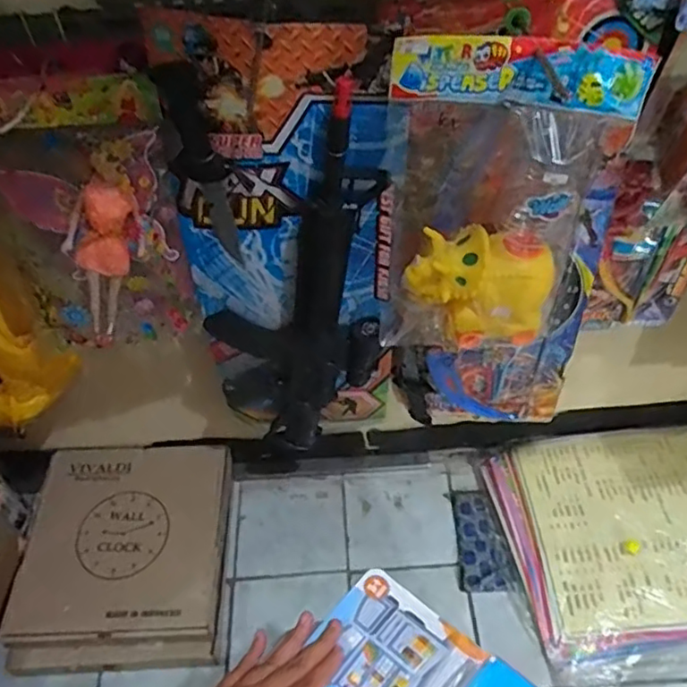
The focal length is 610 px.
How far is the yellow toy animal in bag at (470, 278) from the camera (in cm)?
63.8
